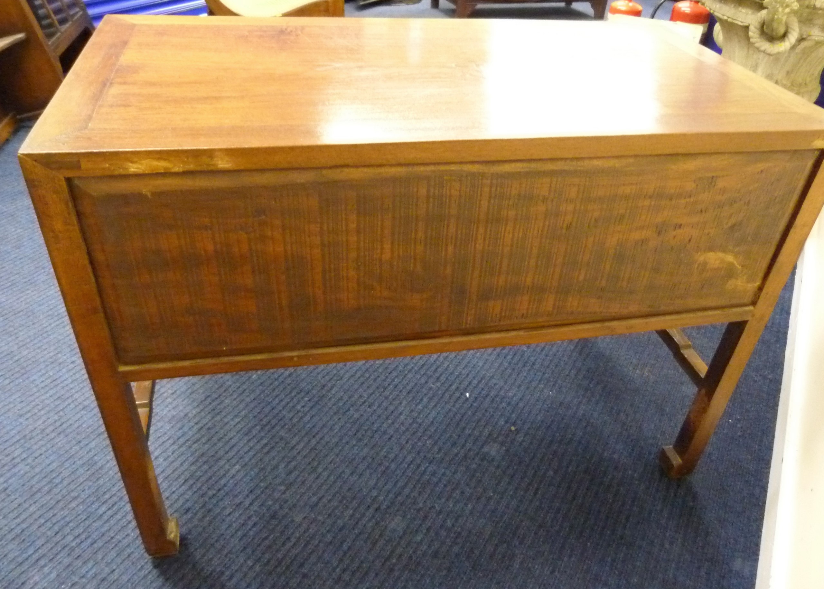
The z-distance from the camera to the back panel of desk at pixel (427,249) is 1.4 metres.
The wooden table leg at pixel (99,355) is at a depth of 1.3 metres.
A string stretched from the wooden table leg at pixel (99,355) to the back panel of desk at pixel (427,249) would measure 0.5 metres.
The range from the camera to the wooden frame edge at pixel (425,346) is 1.5 metres.
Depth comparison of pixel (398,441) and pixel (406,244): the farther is pixel (398,441).
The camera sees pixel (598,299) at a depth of 1.5 metres.
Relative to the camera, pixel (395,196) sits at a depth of 1.3 metres.
